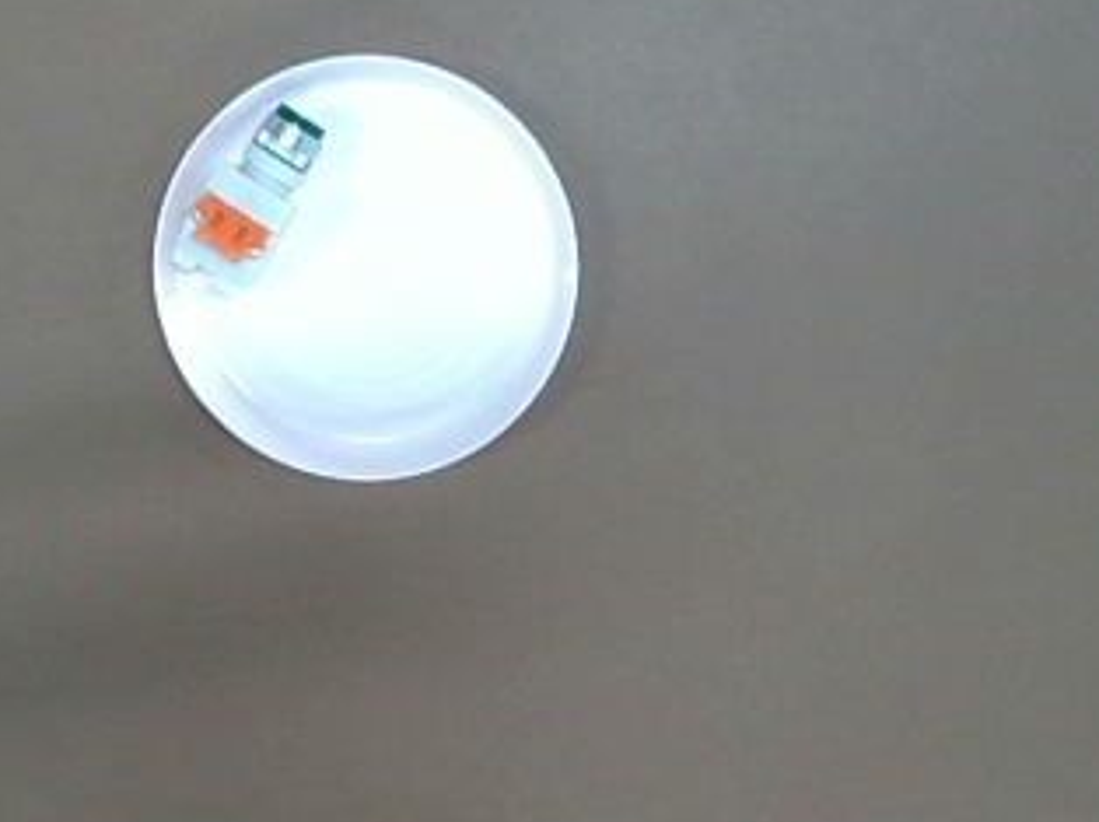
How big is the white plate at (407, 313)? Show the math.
Real span ≈ 18.4 cm
Edges: (365, 57), (365, 480)
Apparent span = 480 − 57 = 423 px
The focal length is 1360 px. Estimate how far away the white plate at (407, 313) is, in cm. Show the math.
Depth = focal length × real span ÷ apparent span = 1360 × 18.4 ÷ 423 = 59.2 cm
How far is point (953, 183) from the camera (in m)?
0.59
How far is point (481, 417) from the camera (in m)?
0.60
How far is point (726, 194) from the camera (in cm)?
59.6
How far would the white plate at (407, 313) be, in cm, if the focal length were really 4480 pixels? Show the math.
Depth = focal length × real span ÷ apparent span = 4480 × 18.4 ÷ 423 = 194.9 cm
